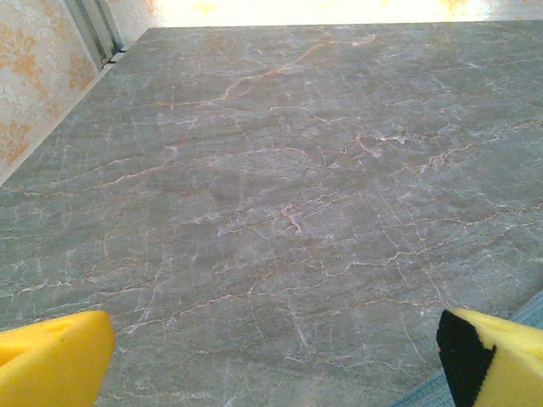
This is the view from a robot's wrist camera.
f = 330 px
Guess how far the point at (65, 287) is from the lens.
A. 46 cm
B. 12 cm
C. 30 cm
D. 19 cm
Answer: D
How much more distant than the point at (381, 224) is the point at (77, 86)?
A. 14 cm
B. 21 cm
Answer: B
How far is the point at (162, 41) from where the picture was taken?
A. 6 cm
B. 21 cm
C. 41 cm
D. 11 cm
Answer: C
